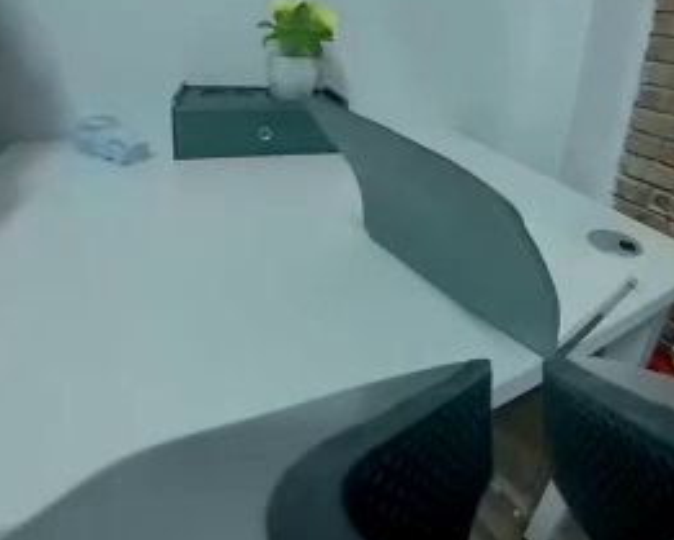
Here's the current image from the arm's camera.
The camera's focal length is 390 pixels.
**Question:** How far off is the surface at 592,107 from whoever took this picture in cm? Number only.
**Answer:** 63.7

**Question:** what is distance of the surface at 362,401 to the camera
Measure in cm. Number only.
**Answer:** 9.4

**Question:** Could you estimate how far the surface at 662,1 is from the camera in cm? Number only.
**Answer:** 49.3

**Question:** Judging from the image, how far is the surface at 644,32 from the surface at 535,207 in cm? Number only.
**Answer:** 61.1

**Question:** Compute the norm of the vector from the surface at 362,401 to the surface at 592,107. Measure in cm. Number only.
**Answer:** 82.8

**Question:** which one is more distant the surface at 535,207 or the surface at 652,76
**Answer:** surface at 652,76

